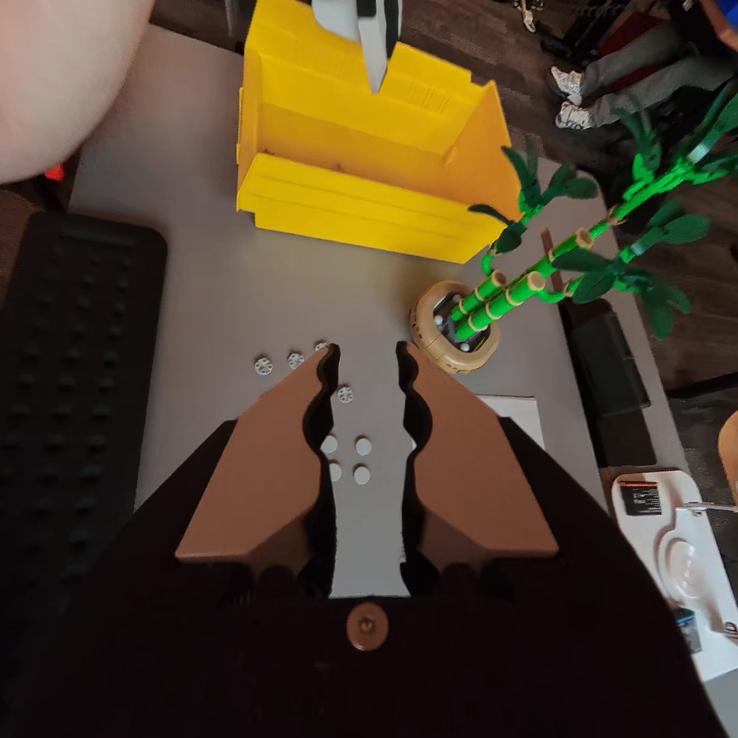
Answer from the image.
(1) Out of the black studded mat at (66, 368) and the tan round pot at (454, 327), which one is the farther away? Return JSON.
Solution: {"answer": "tan round pot"}
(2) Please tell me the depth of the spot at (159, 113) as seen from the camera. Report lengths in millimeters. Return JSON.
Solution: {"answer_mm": 393}
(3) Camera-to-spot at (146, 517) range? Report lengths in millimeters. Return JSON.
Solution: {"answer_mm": 69}
